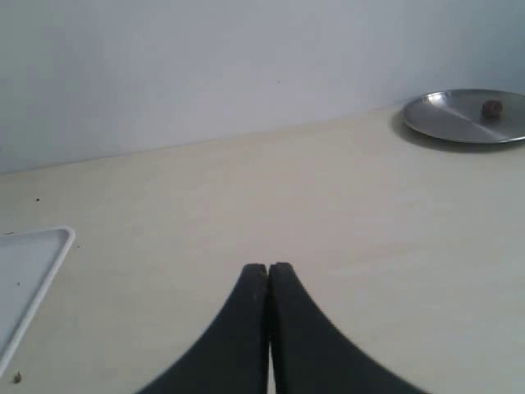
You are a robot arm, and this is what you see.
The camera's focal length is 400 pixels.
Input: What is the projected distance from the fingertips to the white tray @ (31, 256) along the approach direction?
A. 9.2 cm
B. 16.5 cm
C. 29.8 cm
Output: C
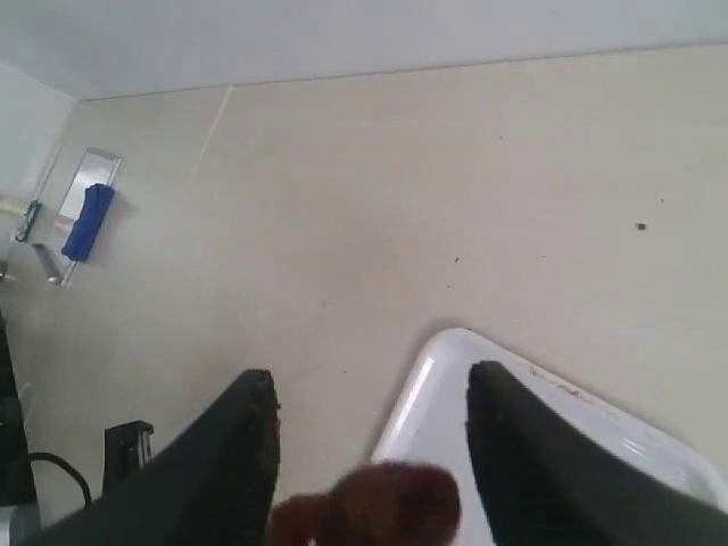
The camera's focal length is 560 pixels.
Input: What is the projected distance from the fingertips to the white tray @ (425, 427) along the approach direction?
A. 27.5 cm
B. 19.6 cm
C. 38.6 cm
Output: B
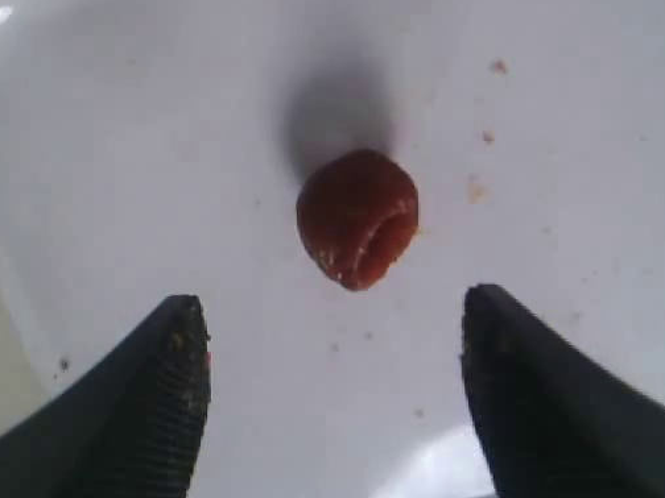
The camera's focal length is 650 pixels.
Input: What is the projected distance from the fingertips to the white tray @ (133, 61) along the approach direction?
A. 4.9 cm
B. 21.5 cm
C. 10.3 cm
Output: A
